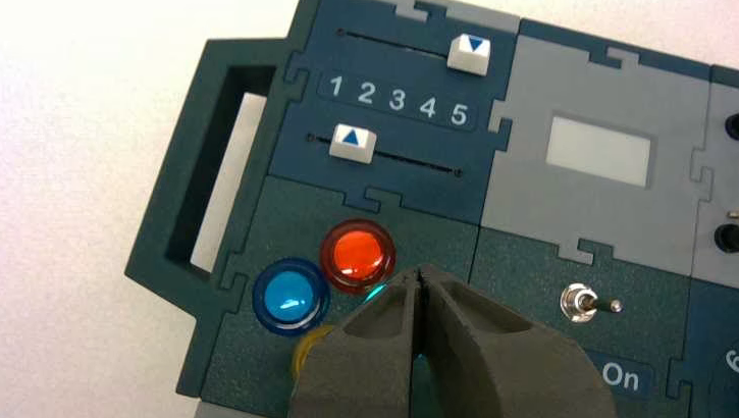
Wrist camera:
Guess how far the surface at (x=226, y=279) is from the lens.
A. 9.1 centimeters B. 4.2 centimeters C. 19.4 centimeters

C

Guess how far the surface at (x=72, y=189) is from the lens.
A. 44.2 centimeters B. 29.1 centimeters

B

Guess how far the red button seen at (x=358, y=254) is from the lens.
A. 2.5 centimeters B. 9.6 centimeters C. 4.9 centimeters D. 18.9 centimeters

D

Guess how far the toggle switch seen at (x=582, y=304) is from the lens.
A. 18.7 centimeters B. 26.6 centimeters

A

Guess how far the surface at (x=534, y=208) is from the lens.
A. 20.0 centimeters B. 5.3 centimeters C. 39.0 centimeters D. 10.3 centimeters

A

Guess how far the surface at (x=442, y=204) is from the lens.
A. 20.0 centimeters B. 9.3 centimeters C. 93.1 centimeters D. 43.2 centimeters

A

